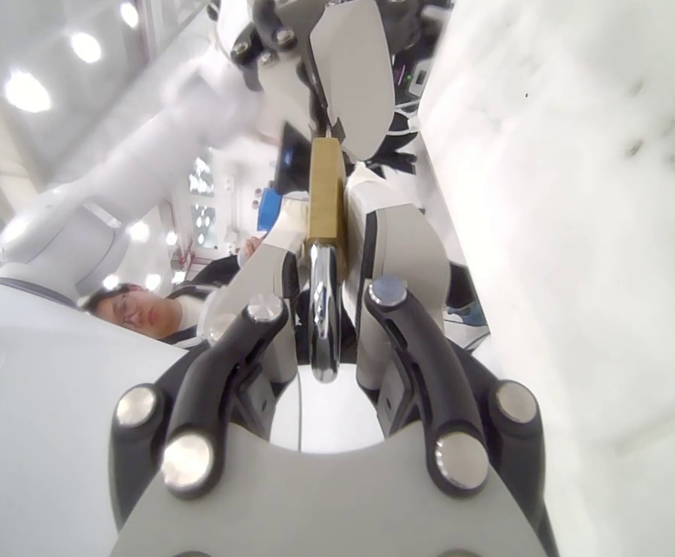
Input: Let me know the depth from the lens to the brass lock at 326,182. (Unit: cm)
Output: 11 centimetres
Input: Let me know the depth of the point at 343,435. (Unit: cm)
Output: 34 centimetres
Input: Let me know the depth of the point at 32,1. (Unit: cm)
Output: 275 centimetres
